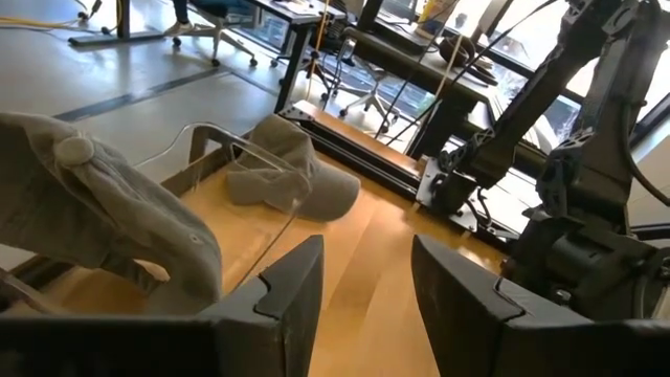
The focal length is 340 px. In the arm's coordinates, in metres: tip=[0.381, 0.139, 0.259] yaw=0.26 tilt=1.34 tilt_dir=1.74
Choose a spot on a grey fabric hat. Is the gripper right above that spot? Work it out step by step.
Grey fabric hat: pixel (262, 183)
Going straight down, the gripper lands: below the image
Offset right in the image ≈ -0.046 m
Offset up in the image ≈ 0.307 m
Image right, in the arm's axes = (cos(yaw), sin(yaw)) = (cos(0.26), sin(0.26)) = (0.966, 0.257)
Image up, in the arm's axes = (-sin(yaw), cos(yaw)) = (-0.257, 0.966)
Move = offset right × image right + offset up × image up = -0.046 × (0.966, 0.257) + 0.307 × (-0.257, 0.966) = (-0.123, 0.285) m
Goal = tip + move = (0.381, 0.139) + (-0.123, 0.285) = (0.258, 0.424) m
Length of the move = √((-0.123)² + 0.285²) = 0.310 m
Lined up (within 0.02 m)? 0.310 ≥ 0.02, so no
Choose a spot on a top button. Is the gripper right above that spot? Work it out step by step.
Top button: pixel (75, 150)
Going straight down, the gripper lands: below the image
Offset right in the image ≈ -0.134 m
Offset up in the image ≈ 0.074 m
Image right, in the arm's axes = (cos(yaw), sin(yaw)) = (cos(0.26), sin(0.26)) = (0.966, 0.257)
Image up, in the arm's axes = (-sin(yaw), cos(yaw)) = (-0.257, 0.966)
Move = offset right × image right + offset up × image up = -0.134 × (0.966, 0.257) + 0.074 × (-0.257, 0.966) = (-0.148, 0.037) m
Goal = tip + move = (0.381, 0.139) + (-0.148, 0.037) = (0.233, 0.176) m
Length of the move = √((-0.148)² + 0.037²) = 0.153 m
Lined up (within 0.02 m)? 0.153 ≥ 0.02, so no
